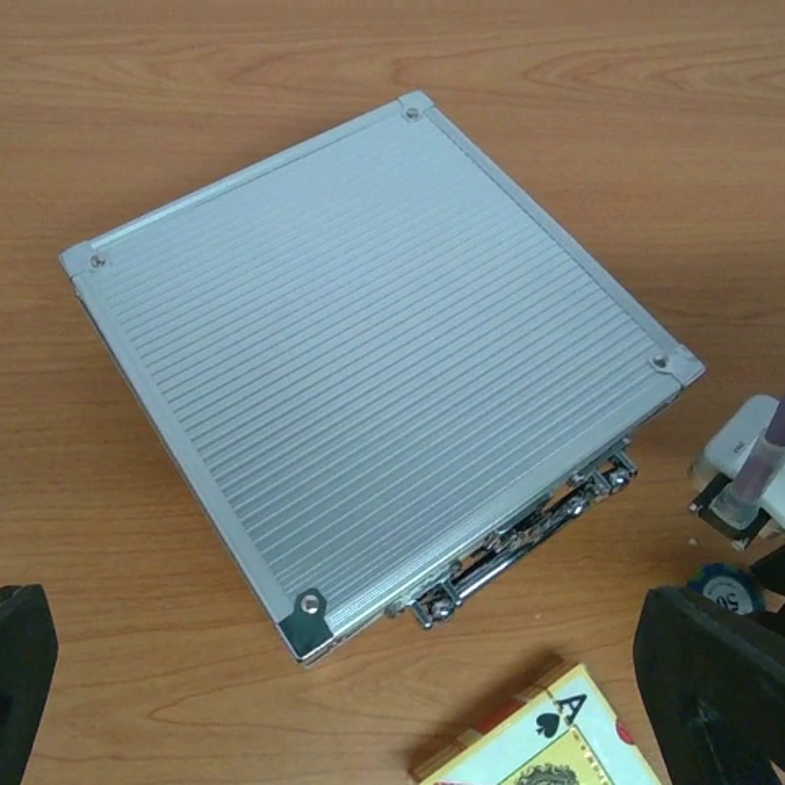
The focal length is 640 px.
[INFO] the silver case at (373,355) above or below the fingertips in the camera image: Above.
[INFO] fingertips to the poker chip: 30.2 cm.
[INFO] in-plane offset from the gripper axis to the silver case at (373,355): 1.2 cm right, 2.6 cm down.
